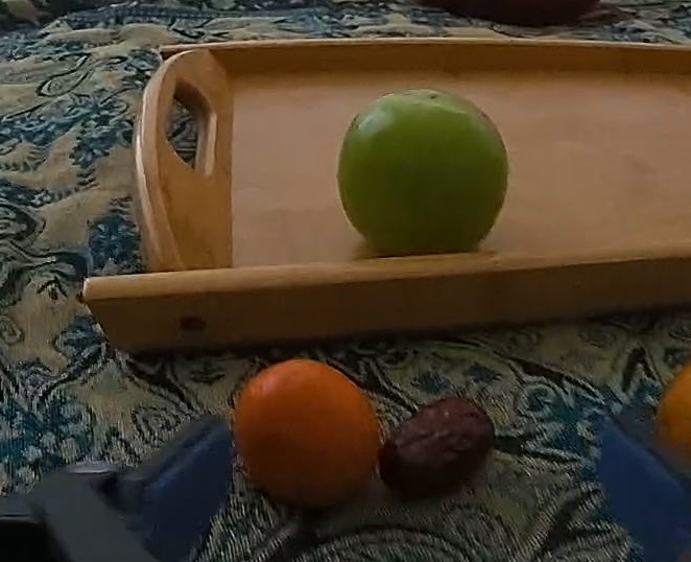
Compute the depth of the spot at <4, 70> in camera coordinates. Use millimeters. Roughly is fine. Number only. 479
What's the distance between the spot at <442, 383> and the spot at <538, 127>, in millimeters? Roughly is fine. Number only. 199
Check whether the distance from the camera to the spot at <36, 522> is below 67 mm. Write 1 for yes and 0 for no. 0
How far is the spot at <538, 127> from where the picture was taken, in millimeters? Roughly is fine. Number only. 375
